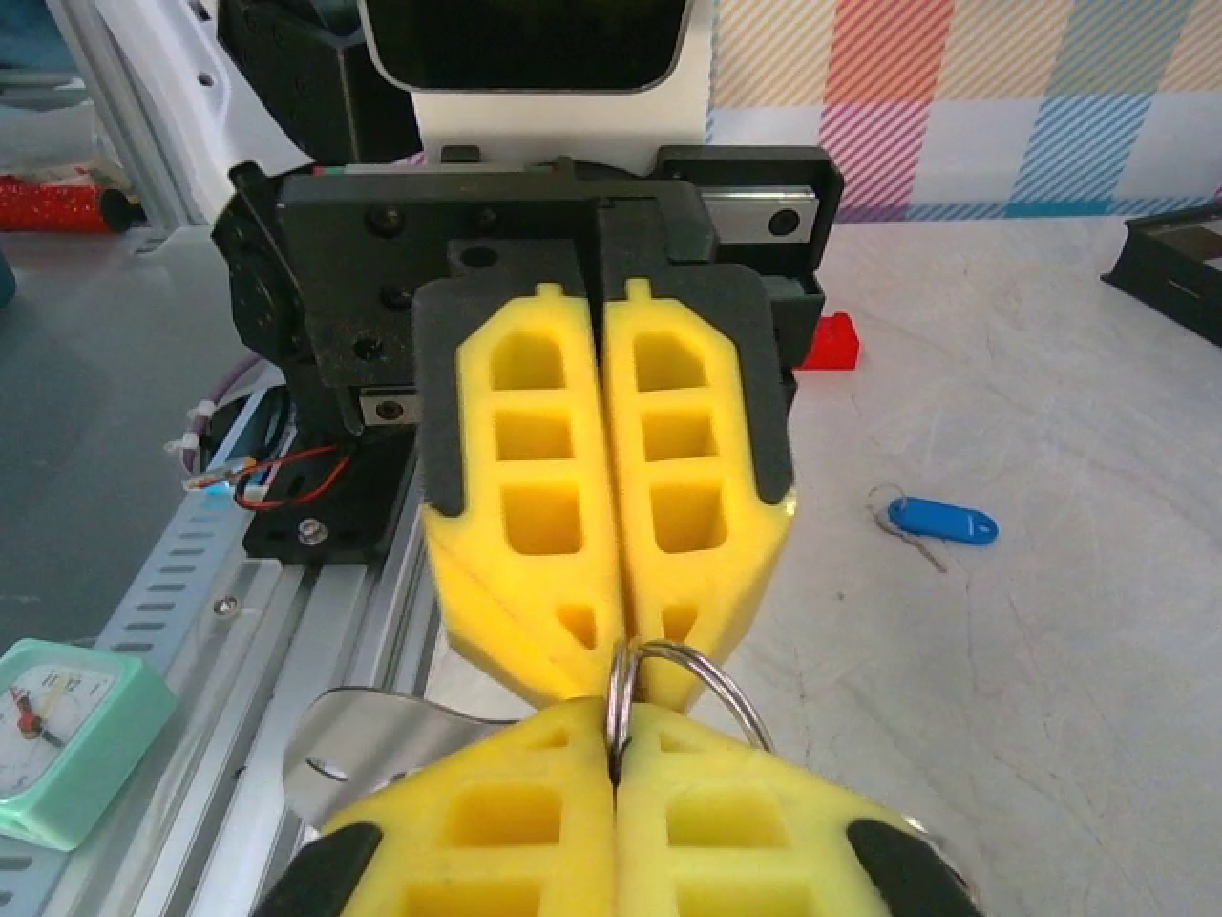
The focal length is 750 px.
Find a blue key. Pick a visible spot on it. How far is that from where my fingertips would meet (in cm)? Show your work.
Where the fingertips would meet: at (614, 744), depth ≈ 9.3 cm
Blue key: at (940, 520), depth ≈ 35.1 cm
Forward = object depth − fingertip depth = 35.1 − 9.3 = 25.8 cm
Right of the fingertips ≈ 15.7 cm
Down from the fingertips ≈ -0.7 cm
Total distance = √(forward² + right² + down²) = √(25.8² + 15.7² + (-0.7)²) = 30.2 cm
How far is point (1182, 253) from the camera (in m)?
0.46
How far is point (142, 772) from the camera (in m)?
0.28
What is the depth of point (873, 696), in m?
0.29
